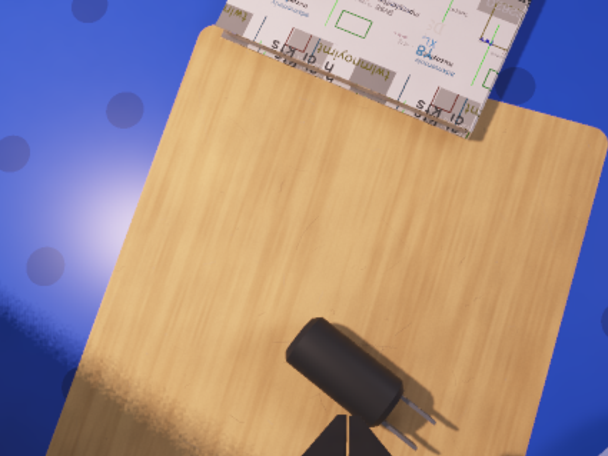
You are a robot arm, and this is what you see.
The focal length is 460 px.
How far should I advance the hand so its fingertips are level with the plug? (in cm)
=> 5.6 cm.
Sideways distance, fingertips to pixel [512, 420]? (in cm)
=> 7.1 cm to the right.
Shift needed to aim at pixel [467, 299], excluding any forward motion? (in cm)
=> 5.3 cm to the right / 1.7 cm up.
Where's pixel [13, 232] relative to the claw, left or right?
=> Left.
